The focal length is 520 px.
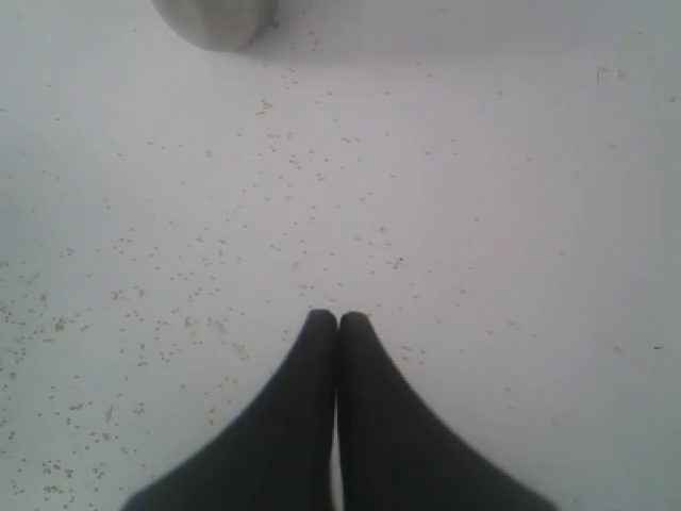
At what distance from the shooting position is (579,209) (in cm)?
30.2

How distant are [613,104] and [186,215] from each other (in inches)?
10.45

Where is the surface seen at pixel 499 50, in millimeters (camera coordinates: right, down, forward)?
(99, -116, 328)

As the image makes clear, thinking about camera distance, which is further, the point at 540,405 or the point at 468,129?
the point at 468,129

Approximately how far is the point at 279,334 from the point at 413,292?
3.23 inches

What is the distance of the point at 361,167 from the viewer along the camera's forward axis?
1.058 ft

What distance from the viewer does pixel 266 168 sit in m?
0.329

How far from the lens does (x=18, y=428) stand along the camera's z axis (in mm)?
312

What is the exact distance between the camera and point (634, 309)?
0.288m

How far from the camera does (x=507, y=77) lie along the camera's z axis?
324mm

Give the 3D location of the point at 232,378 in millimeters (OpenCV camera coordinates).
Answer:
(-62, 82, 305)

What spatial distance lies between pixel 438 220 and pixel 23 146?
0.276 m

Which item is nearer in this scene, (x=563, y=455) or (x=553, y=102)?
(x=563, y=455)

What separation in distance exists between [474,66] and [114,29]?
0.243 metres

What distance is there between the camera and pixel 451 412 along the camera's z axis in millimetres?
287

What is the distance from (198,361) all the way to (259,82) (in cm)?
17.9

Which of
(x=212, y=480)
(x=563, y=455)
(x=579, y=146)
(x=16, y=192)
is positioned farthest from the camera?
(x=16, y=192)

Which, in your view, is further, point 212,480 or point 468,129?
point 468,129

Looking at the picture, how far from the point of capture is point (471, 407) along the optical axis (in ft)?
0.941

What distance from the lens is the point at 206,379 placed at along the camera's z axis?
0.306 meters

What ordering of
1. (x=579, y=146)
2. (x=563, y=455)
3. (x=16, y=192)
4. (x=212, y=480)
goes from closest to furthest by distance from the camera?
(x=212, y=480) < (x=563, y=455) < (x=579, y=146) < (x=16, y=192)

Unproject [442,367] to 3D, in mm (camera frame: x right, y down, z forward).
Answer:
(57, 73, 293)

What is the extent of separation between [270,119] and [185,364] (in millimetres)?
159
